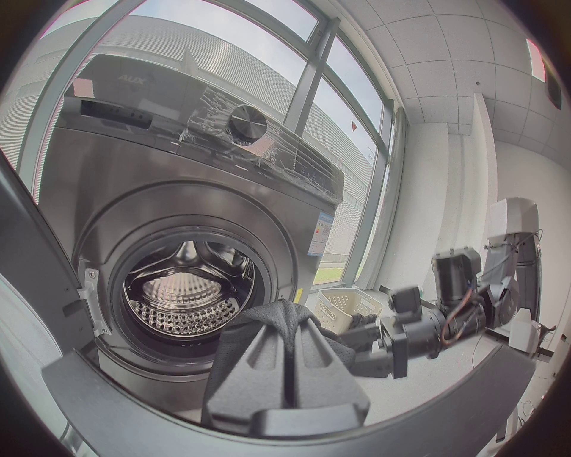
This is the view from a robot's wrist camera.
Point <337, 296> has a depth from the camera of 0.88 m.
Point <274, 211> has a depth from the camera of 0.29 m.
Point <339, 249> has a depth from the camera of 1.80 m.
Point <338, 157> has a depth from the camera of 1.36 m.
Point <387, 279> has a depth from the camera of 1.94 m.
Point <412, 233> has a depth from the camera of 1.78 m.
